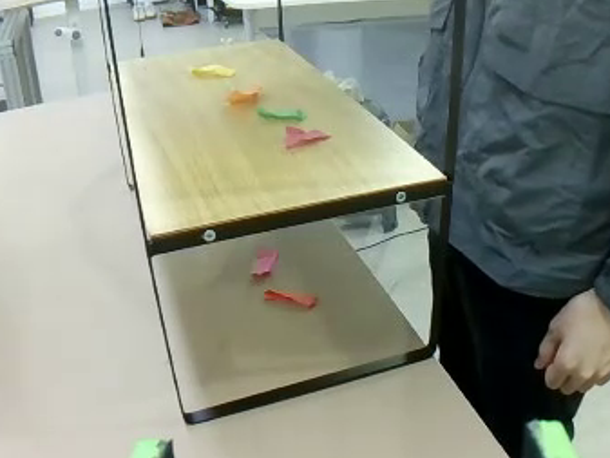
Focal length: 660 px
Verify: the spot at pixel (17,306) has smaller depth from the camera than the spot at pixel (397,406). Write 1 for yes and 0 for no.
0

40 inches: is the spot at pixel (283,312) farther than that from the camera? Write 1 for yes and 0 for no.
0

From the camera's point of view, how much farther is the spot at pixel (274,339) than the spot at pixel (404,442)? Round it.
4 inches

